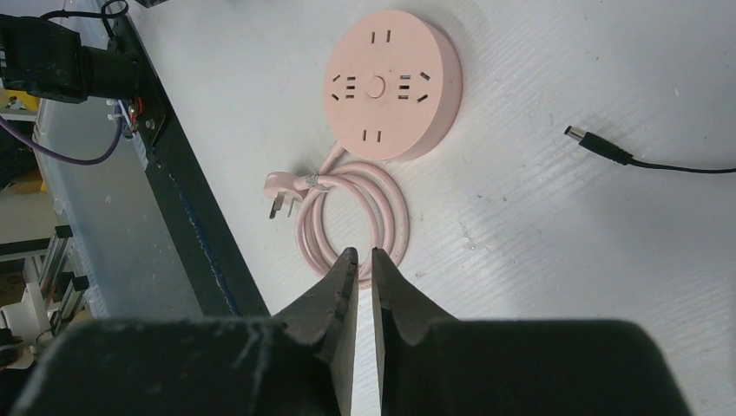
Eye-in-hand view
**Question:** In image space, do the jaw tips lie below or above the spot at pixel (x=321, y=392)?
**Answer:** above

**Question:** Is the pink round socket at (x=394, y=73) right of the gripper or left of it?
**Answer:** right

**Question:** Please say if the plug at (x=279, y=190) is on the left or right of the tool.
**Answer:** left

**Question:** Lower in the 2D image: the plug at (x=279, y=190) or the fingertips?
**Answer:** the fingertips

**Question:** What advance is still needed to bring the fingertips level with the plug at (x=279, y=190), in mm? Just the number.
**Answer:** 137

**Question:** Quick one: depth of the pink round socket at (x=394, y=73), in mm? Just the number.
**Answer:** 242

